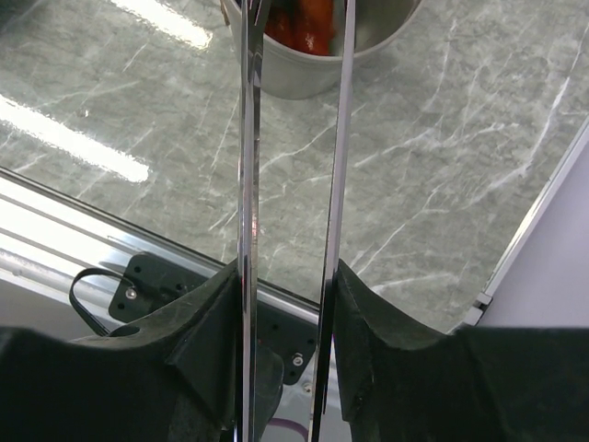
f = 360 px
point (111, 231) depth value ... 33.0 cm
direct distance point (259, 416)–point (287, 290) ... 15.0 cm
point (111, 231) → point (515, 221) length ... 40.3 cm
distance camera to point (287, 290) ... 36.4 cm
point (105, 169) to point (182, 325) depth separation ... 23.9 cm
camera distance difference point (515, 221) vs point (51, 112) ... 7.5 cm
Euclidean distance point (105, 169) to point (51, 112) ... 6.2 cm
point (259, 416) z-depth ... 22.4 cm
